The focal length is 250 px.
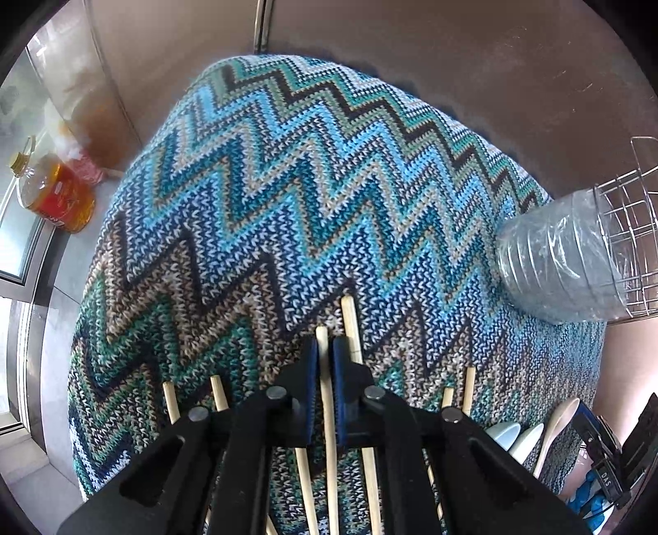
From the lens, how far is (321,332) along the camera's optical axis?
0.119 meters

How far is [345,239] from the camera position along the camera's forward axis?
13.2cm

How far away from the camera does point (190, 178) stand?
0.371ft

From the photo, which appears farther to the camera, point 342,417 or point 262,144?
point 262,144

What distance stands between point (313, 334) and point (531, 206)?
24.7cm

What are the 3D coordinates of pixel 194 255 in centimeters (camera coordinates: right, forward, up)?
(-6.3, 11.0, 1.0)

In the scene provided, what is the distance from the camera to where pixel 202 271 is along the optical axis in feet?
0.362

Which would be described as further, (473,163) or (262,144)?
(473,163)

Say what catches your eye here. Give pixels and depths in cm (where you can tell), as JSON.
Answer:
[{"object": "oil bottle", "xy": [54, 194]}, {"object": "zigzag knitted cloth", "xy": [288, 185], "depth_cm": 13.0}]

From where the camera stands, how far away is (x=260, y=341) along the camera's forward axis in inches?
4.44

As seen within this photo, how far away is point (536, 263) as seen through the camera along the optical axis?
0.120 metres

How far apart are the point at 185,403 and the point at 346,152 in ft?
0.548

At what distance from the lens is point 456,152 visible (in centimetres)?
17.1

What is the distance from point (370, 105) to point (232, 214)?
13.4cm

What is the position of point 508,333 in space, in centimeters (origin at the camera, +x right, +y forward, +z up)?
(13.6, 14.9, -4.2)

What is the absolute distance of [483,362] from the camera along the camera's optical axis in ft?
0.458

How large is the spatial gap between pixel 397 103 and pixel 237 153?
0.451 ft

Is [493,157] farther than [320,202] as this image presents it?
Yes
